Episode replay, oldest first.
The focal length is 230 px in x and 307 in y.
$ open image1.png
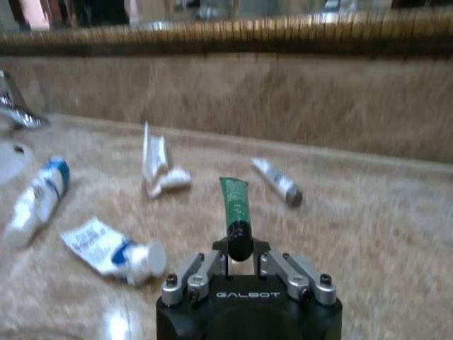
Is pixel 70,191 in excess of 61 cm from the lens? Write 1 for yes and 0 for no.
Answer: 0
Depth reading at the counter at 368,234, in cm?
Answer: approximately 28.7 cm
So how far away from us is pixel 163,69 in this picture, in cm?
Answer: approximately 50.9 cm
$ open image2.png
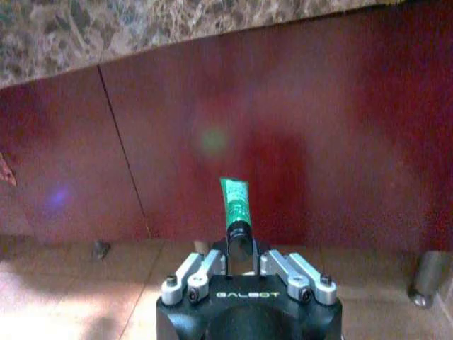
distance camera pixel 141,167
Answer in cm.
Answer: approximately 54.9 cm
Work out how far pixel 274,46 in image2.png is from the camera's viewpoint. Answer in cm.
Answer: approximately 39.4 cm
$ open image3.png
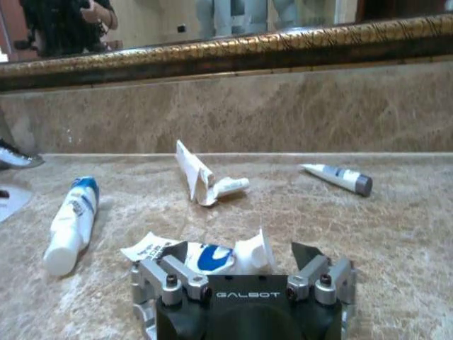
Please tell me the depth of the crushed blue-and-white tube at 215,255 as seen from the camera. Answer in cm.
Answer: approximately 22.6 cm
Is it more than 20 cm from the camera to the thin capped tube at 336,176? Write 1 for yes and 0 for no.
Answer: 1
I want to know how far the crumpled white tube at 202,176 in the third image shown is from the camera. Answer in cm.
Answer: approximately 33.0 cm
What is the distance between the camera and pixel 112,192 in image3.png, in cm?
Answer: approximately 39.7 cm
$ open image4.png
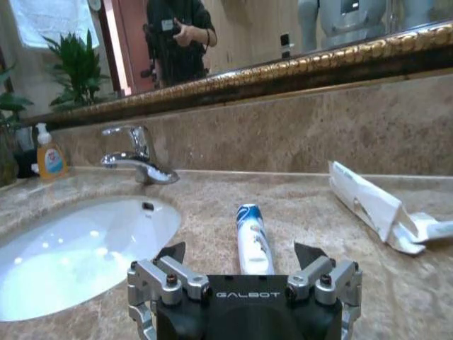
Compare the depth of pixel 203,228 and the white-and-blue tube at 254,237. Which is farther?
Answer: pixel 203,228
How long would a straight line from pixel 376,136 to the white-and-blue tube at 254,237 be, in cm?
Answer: approximately 29.7 cm
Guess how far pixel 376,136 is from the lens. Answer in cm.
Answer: approximately 40.6 cm
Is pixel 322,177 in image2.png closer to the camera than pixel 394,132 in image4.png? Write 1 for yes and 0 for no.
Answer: 0
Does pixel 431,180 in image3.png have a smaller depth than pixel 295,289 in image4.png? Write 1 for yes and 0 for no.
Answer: 0
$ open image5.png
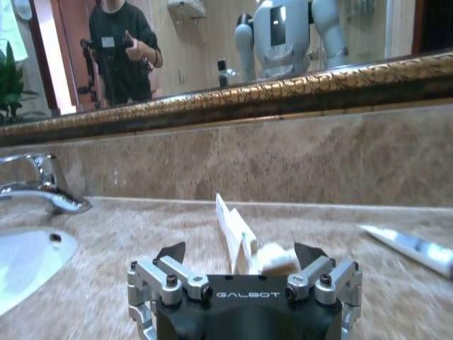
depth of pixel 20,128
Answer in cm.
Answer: approximately 64.1 cm
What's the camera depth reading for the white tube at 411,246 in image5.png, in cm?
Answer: approximately 27.5 cm
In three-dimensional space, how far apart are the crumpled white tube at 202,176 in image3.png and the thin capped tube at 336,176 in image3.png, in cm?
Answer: approximately 20.2 cm
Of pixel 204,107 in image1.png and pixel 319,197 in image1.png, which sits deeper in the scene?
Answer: pixel 204,107 in image1.png
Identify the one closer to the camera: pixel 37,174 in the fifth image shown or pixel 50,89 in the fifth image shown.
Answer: pixel 37,174 in the fifth image shown
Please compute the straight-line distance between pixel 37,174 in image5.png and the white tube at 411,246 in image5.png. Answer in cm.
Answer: approximately 72.9 cm
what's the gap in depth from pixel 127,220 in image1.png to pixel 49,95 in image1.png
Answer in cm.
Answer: approximately 34.2 cm
